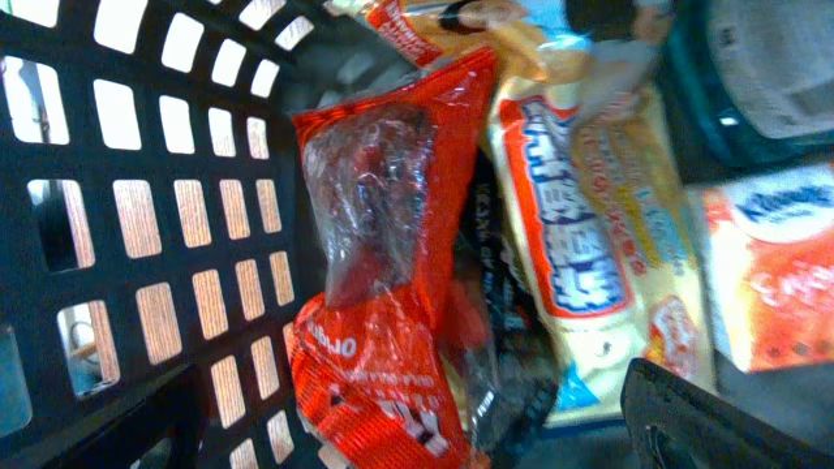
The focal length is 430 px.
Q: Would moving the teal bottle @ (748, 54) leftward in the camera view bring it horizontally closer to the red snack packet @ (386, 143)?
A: Yes.
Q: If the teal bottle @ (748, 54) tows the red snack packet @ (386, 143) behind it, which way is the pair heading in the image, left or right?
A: Right.
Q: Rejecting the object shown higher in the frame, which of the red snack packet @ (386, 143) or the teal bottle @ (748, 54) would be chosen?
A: The red snack packet.
